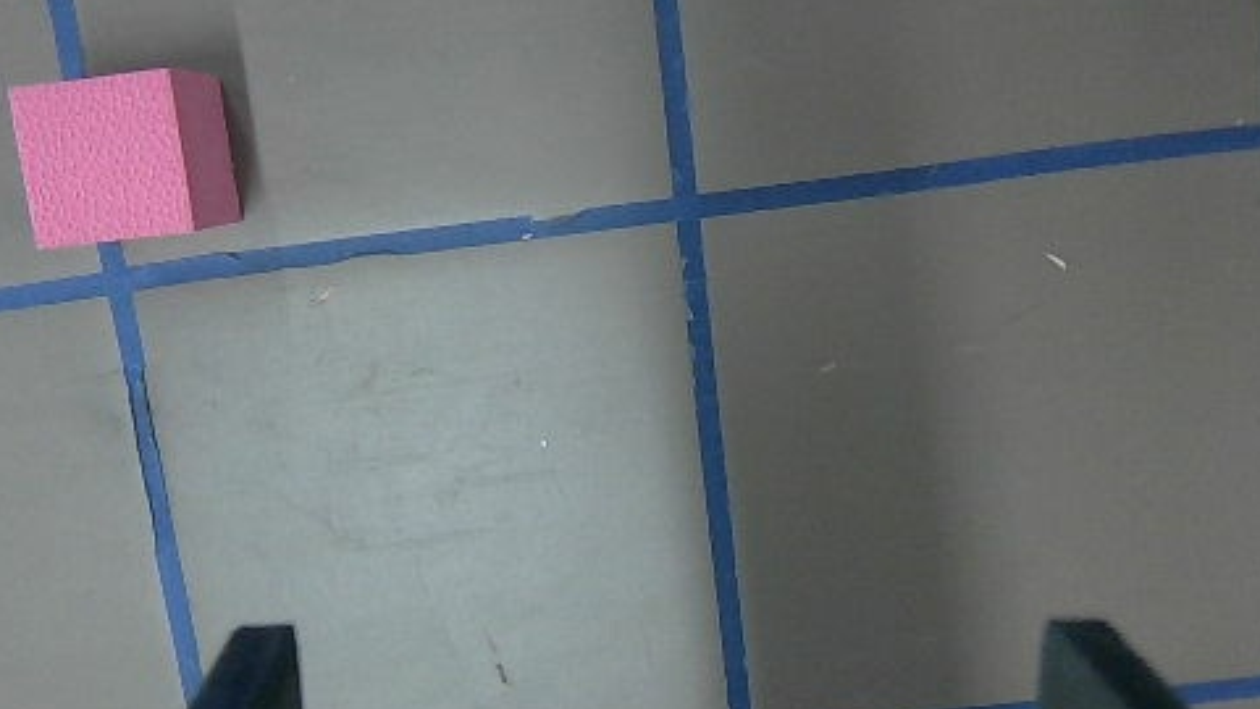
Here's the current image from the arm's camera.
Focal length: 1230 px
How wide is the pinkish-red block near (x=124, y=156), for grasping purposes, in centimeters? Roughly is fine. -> The pinkish-red block near (x=124, y=156): about 8 cm.
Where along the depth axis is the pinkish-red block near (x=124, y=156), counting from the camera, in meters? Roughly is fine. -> Close to 0.44 m.
